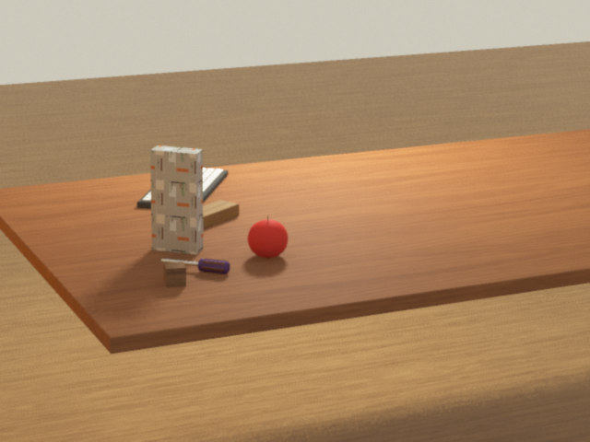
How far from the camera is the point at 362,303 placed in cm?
274.6

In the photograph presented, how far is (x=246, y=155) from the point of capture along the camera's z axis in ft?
20.585

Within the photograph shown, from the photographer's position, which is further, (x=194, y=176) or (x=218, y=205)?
(x=218, y=205)

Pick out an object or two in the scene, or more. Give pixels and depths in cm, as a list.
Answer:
- cube [174,274]: 279.7 cm
- screwdriver [206,265]: 287.2 cm

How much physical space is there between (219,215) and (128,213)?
207 mm

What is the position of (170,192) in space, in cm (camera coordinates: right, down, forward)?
(-24.1, -5.4, 296.5)

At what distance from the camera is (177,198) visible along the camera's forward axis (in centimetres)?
296.4

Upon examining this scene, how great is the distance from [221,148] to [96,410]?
8.744 feet

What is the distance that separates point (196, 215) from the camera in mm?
2966

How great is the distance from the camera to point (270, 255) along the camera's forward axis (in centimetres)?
295.0

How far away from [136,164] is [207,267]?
3289 millimetres

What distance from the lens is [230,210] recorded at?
126.49 inches

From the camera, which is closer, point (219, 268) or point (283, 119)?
point (219, 268)

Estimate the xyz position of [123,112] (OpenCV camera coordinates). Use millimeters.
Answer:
(-777, -492, 6980)

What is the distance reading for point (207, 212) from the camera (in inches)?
124.78

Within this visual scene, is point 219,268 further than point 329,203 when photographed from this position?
No

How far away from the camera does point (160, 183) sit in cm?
296.5

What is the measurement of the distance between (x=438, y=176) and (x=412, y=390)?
67.7cm
